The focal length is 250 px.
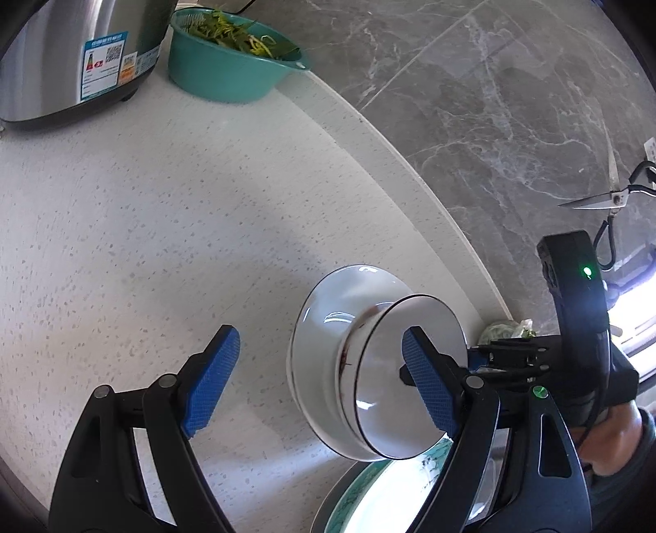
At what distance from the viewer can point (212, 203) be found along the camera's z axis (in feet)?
0.636

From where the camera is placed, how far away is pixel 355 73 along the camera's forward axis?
289 millimetres

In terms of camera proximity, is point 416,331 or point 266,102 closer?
point 416,331

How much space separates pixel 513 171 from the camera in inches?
10.51

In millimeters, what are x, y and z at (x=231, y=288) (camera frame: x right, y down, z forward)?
(-67, 18, 177)

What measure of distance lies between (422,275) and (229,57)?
35.9 cm

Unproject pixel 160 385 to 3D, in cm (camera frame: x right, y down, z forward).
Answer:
(-5.3, 4.0, 6.3)

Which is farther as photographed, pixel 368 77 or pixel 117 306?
pixel 368 77

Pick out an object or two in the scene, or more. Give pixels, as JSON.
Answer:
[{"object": "teal-patterned plate", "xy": [349, 496]}, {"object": "steel cooker", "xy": [62, 62]}]

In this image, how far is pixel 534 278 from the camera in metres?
0.333

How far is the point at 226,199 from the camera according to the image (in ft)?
0.668

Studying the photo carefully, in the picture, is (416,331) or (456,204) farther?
(456,204)

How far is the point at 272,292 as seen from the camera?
0.636 ft

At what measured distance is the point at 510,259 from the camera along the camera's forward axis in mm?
343

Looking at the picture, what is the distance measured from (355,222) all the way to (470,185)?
19.6 centimetres

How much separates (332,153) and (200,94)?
0.192 metres

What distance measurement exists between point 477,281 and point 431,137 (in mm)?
252

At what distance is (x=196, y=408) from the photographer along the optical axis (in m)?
0.063
